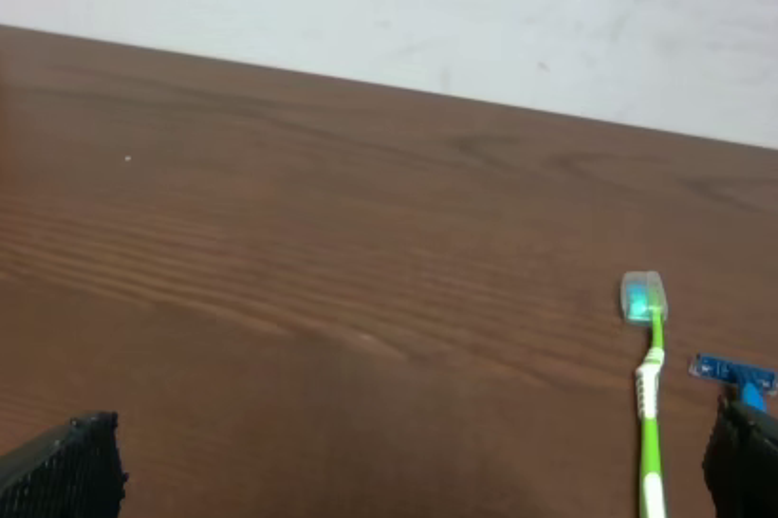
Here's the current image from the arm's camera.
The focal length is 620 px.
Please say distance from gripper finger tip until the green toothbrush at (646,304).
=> 29.6 cm
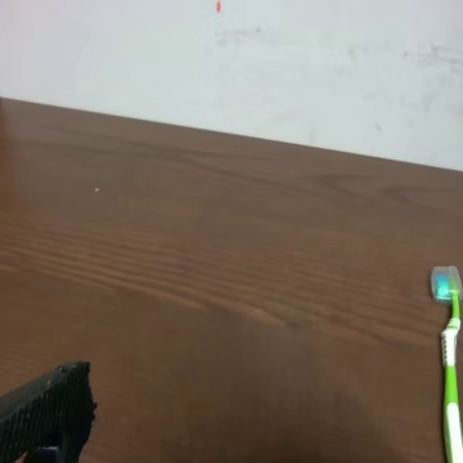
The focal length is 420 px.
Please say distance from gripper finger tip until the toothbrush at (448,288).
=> 29.6 cm
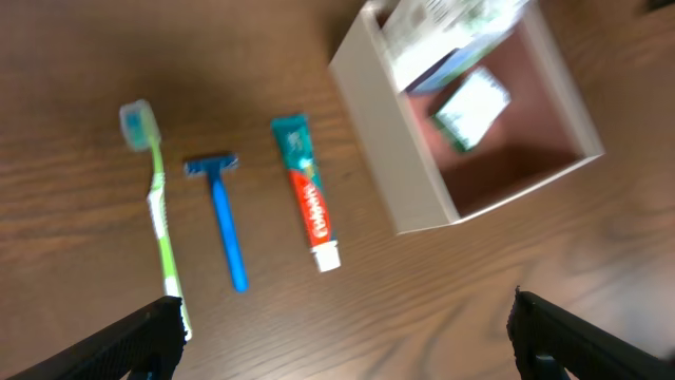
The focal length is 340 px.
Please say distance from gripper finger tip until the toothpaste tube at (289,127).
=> 24.5 cm
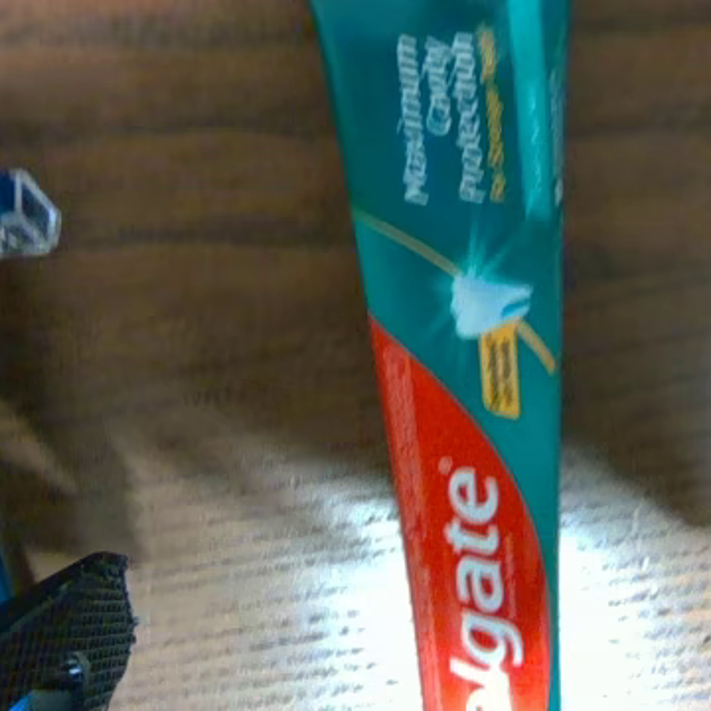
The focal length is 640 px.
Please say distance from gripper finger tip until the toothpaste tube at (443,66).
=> 7.1 cm
